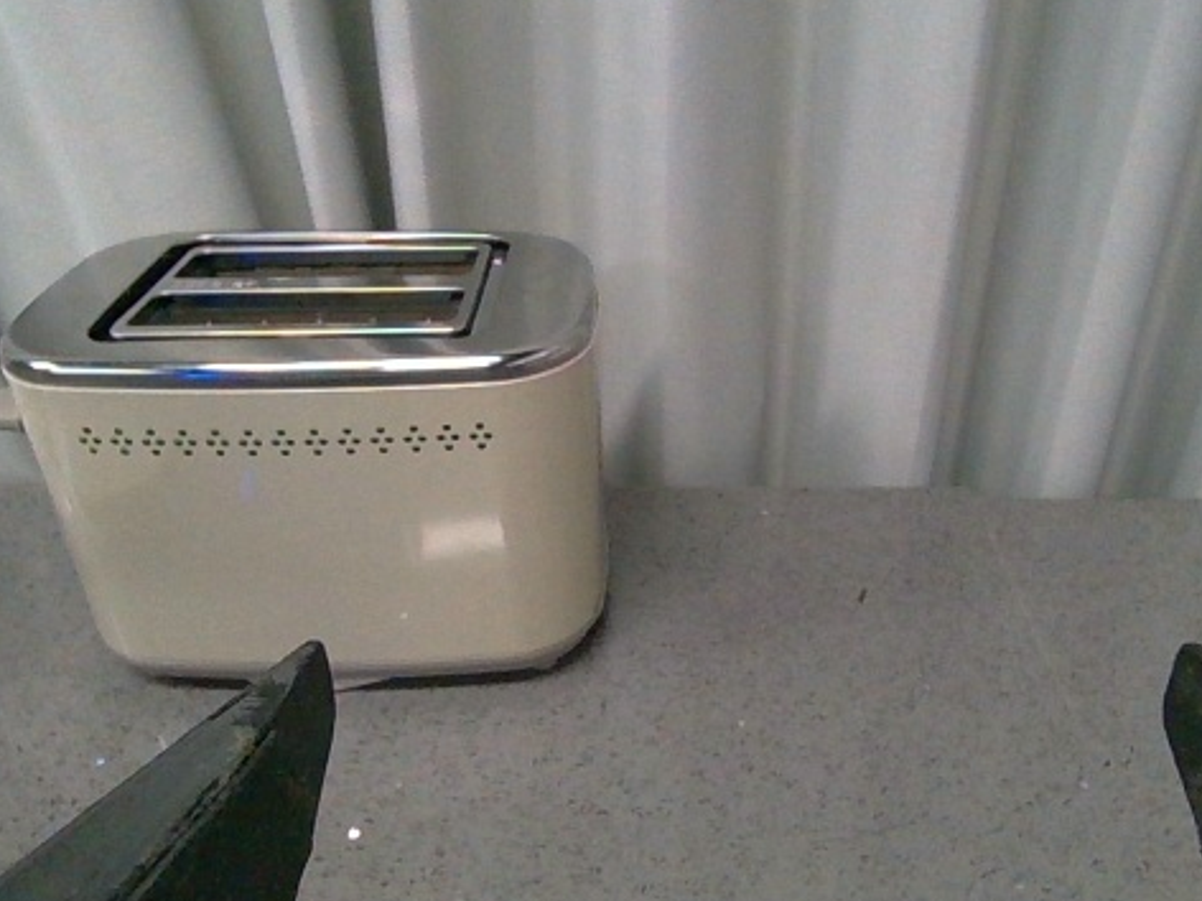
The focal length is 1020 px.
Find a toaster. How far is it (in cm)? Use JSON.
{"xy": [324, 436], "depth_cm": 40.8}
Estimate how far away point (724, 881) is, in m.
0.399
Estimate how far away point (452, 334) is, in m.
0.417
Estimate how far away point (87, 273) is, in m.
0.474
